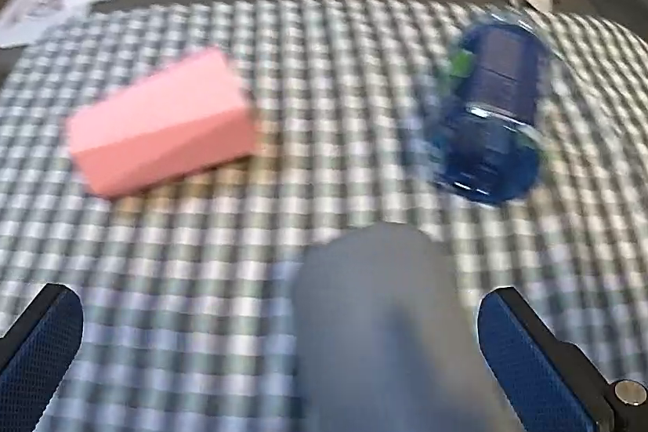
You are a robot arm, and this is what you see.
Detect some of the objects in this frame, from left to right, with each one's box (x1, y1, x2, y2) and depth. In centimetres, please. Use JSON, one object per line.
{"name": "pink box", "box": [66, 49, 256, 198], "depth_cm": 24.1}
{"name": "blue plastic bottle", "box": [430, 10, 550, 205], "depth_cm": 22.5}

